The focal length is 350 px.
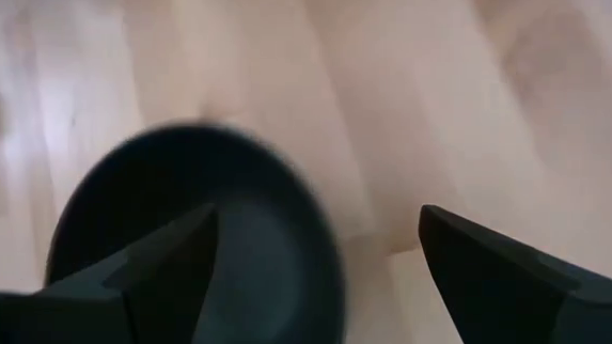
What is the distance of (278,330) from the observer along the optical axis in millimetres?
203

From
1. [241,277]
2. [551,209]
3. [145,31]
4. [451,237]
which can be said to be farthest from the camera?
[145,31]

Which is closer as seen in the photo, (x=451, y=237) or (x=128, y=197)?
(x=451, y=237)

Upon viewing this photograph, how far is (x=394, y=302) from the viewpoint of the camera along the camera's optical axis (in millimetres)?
193

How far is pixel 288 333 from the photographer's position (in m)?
0.200

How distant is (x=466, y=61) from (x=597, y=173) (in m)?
0.088

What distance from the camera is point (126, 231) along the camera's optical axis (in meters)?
0.202

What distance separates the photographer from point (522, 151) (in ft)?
0.613

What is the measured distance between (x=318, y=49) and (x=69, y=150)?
21.3 centimetres

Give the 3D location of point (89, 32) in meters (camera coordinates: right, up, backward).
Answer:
(-0.184, 0.118, -0.280)

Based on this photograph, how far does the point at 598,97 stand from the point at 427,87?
0.084 metres

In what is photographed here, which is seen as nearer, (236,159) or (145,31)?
(236,159)

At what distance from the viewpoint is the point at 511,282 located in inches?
2.69

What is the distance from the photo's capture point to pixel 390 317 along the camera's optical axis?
0.193m

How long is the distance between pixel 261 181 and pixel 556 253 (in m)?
0.161

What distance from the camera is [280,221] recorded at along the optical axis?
0.691ft

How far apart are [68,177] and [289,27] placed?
208 millimetres

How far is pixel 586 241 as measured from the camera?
0.573 feet

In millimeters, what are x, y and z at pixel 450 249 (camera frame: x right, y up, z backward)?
(37, -20, -89)

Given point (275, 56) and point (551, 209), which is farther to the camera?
point (275, 56)

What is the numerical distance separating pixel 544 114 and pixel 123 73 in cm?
28.7

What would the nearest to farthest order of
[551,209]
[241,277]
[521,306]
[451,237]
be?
[521,306], [451,237], [551,209], [241,277]

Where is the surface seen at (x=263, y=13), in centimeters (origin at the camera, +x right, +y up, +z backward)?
(-3.0, 11.2, -23.8)
